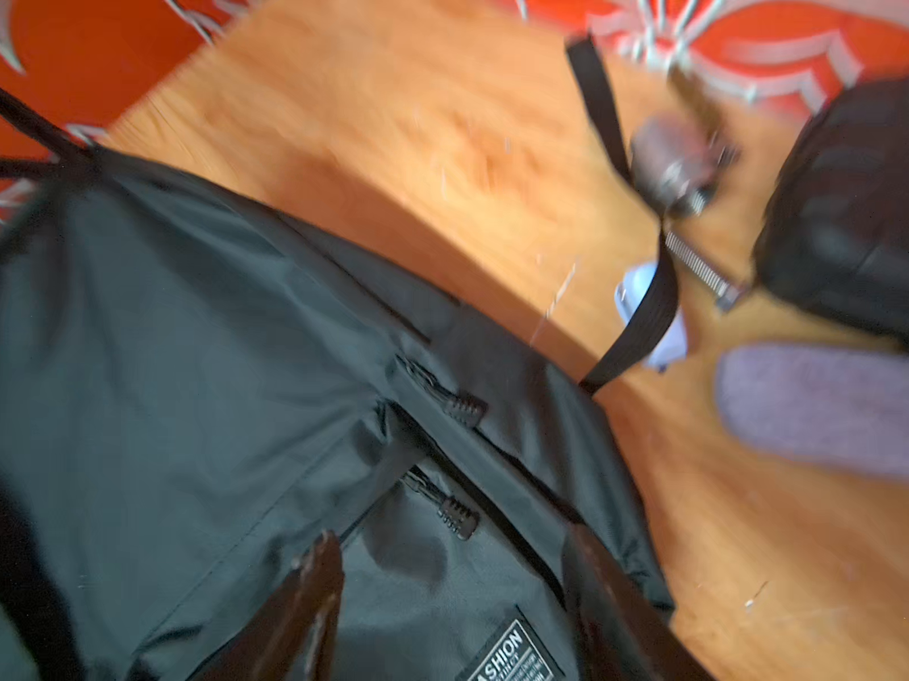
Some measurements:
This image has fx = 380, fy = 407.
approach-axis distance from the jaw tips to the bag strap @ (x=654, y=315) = 145 millimeters.
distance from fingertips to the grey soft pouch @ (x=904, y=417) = 245 millimeters.
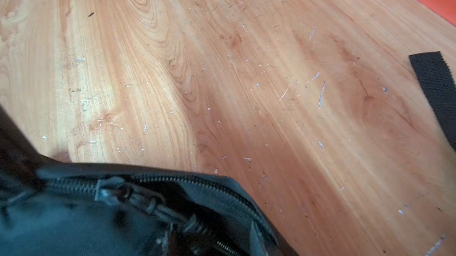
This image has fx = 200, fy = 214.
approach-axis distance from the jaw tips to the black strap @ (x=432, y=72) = 143 millimeters.
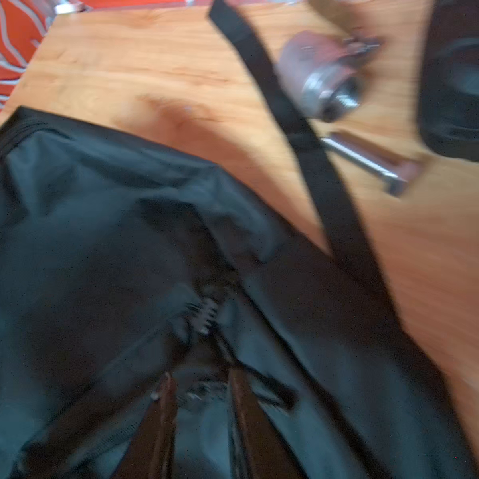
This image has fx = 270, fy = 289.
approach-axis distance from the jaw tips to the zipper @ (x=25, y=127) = 178 millimeters.
